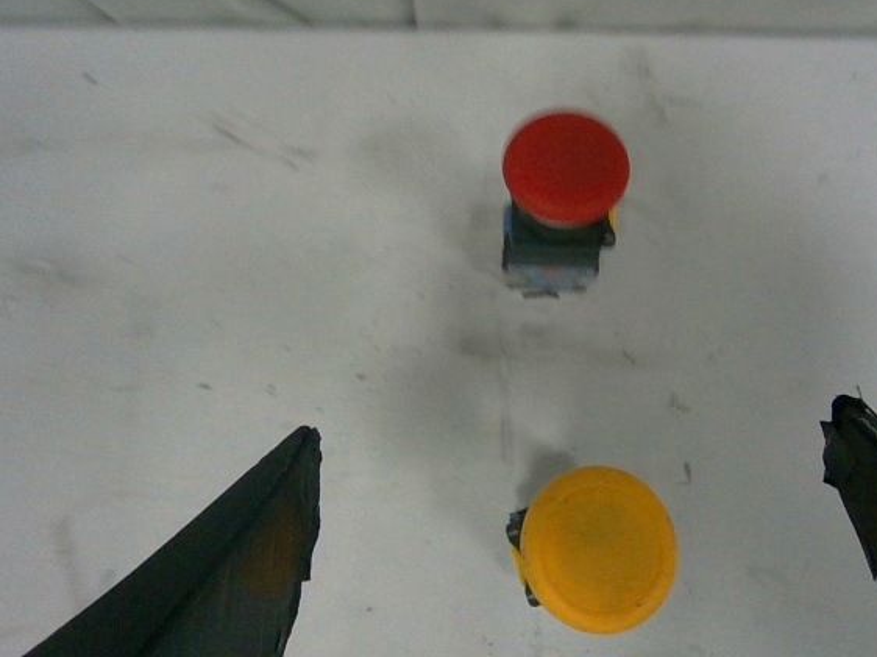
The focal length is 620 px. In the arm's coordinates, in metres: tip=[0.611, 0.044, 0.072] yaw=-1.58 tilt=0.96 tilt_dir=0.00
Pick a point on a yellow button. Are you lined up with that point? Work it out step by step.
Yellow button: at (598, 539)
Spot straight below the gripper: (529, 485)
Error right in the picture ≈ 0.016 m
Error up in the picture ≈ -0.014 m
Picture right, in the arm's axes = (cos(yaw), sin(yaw)) = (cos(-1.58), sin(-1.58)) = (-0.009, -1.000)
Picture up, in the arm's axes = (-sin(yaw), cos(yaw)) = (1.000, -0.009)
Move = error right × picture right + error up × picture up = 0.016 × (-0.009, -1.000) + (-0.014) × (1.000, -0.009) = (-0.014, -0.016) m
Goal = tip + move = (0.611, 0.044) + (-0.014, -0.016) = (0.597, 0.028) m
Distance to move = √((-0.014)² + (-0.016)²) = 0.021 m
Lined up (within 0.02 m)? 0.021 ≥ 0.02, so no
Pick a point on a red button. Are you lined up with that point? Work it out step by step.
Red button: at (567, 169)
Spot straight below the gripper: (529, 485)
Error right in the picture ≈ 0.011 m
Error up in the picture ≈ 0.088 m
Picture right, in the arm's axes = (cos(yaw), sin(yaw)) = (cos(-1.58), sin(-1.58)) = (-0.009, -1.000)
Picture up, in the arm's axes = (-sin(yaw), cos(yaw)) = (1.000, -0.009)
Move = error right × picture right + error up × picture up = 0.011 × (-0.009, -1.000) + 0.088 × (1.000, -0.009) = (0.088, -0.012) m
Goal = tip + move = (0.611, 0.044) + (0.088, -0.012) = (0.699, 0.032) m
Distance to move = √(0.088² + (-0.012)²) = 0.089 m
Lined up (within 0.02 m)? 0.089 ≥ 0.02, so no
